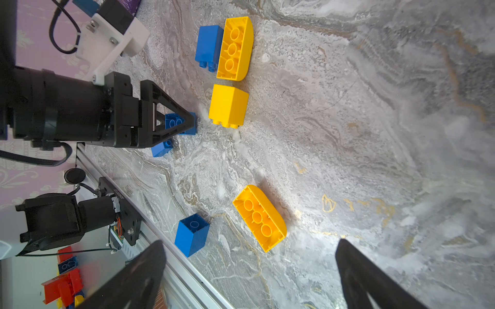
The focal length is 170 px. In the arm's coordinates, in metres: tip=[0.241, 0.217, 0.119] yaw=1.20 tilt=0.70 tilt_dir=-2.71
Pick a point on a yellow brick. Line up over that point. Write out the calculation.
Yellow brick: at (229, 99)
Going straight down, the gripper lands at: (301, 201)
Gap right in the picture ≈ -0.072 m
Gap up in the picture ≈ 0.107 m
Picture right, in the arm's axes = (cos(yaw), sin(yaw)) = (cos(1.20), sin(1.20)) = (0.362, 0.932)
Picture up, in the arm's axes = (-sin(yaw), cos(yaw)) = (-0.932, 0.362)
Move = gap right × picture right + gap up × picture up = -0.072 × (0.362, 0.932) + 0.107 × (-0.932, 0.362) = (-0.126, -0.028) m
Goal = tip + move = (0.241, 0.217) + (-0.126, -0.028) = (0.115, 0.189) m
Distance to move = √((-0.126)² + (-0.028)²) = 0.129 m
Already lined up (within 0.02 m)? 0.129 ≥ 0.02, so no
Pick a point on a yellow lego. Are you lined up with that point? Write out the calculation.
Yellow lego: at (263, 220)
Going straight down, the gripper lands at: (301, 201)
Gap right in the picture ≈ -0.036 m
Gap up in the picture ≈ -0.020 m
Picture right, in the arm's axes = (cos(yaw), sin(yaw)) = (cos(1.20), sin(1.20)) = (0.362, 0.932)
Picture up, in the arm's axes = (-sin(yaw), cos(yaw)) = (-0.932, 0.362)
Move = gap right × picture right + gap up × picture up = -0.036 × (0.362, 0.932) + (-0.020) × (-0.932, 0.362) = (0.006, -0.041) m
Goal = tip + move = (0.241, 0.217) + (0.006, -0.041) = (0.247, 0.176) m
Distance to move = √(0.006² + (-0.041)²) = 0.041 m
Lined up (within 0.02 m)? 0.041 ≥ 0.02, so no
